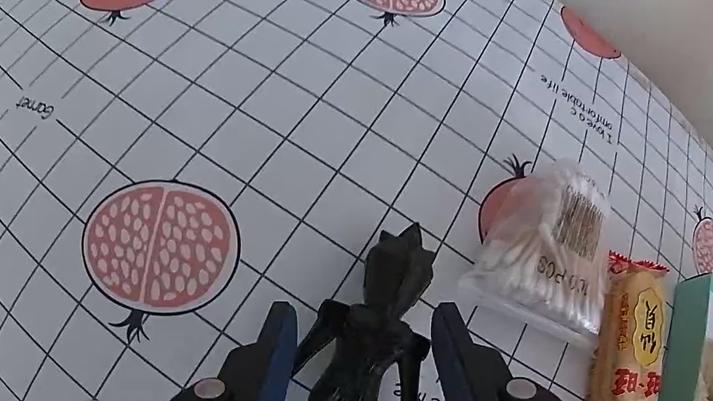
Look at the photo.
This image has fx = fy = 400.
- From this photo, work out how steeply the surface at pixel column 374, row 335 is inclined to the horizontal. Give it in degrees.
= 20
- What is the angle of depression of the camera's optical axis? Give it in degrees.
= 66
